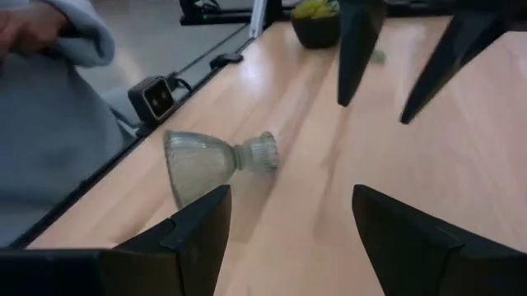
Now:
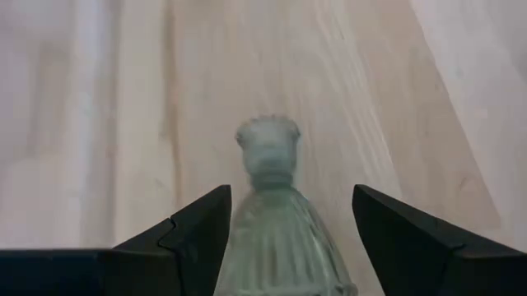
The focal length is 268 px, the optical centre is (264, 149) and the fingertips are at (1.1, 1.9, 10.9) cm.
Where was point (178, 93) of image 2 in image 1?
[344, 143]
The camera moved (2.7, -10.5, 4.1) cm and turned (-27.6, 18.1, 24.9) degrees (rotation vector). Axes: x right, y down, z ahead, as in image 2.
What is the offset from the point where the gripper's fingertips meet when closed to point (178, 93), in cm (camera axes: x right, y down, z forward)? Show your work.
In image 1: (344, 143)
Lens distortion: small
Without the rotation = (344, 143) rotated by (27.6, -18.1, -24.9) degrees = (222, -12)
Parallax in y = -12 - 93 = -105 px
Pixels from centre = -12 - 149 = -161 px
Depth = (focal length · move down - pixels from centre · move ahead) / parallax = (268 · (-10.5) - (-161) · 4.1) / (-105) = (-2814 - (-660.1)) / (-105) = -2153.9 / (-105) = 20.5 cm
Right of the camera = (x - centre x) · depth / focal length = (178 - 264) · 20.5 / 268 = -6.6 cm
Down from the camera = (y - centre y) · depth / focal length = (93 - 149) · 20.5 / 268 = -4.3 cm
Offset = (right, down, depth) - fingertips = (-6.6, -4.3, 20.5) - (1.1, 1.9, 10.9) = (-7.7, -6.2, 9.6) cm
If I closed now, would that point be between the fingertips? no
